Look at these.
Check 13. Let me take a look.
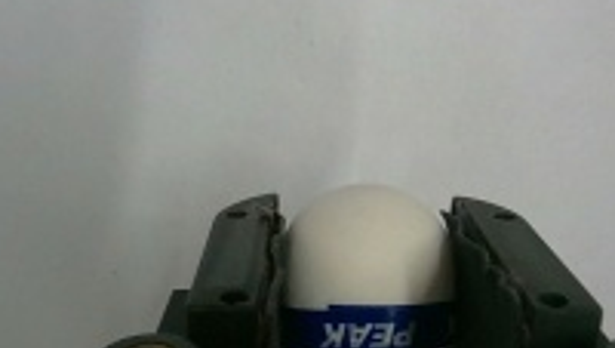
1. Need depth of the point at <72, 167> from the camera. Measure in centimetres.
15.0 centimeters
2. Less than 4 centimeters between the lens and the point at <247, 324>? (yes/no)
No
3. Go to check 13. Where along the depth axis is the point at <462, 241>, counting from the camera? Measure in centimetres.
8.5 centimeters
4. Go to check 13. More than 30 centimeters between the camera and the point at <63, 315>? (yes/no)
No
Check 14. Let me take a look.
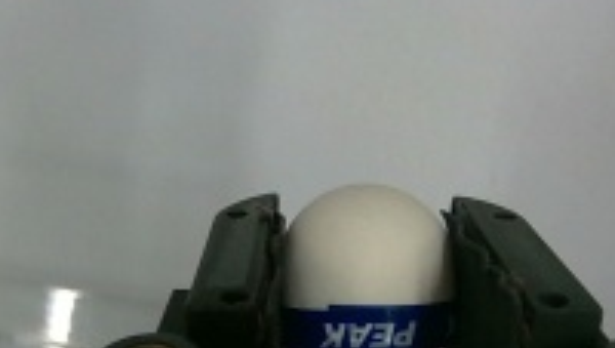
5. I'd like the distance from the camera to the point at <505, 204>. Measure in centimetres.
26.2 centimeters
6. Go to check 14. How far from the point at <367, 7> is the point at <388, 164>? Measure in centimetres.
6.0 centimeters
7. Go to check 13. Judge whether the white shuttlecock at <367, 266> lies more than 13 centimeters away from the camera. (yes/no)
No
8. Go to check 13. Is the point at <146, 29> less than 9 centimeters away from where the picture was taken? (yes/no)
No
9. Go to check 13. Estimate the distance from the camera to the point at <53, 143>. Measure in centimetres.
14.9 centimeters
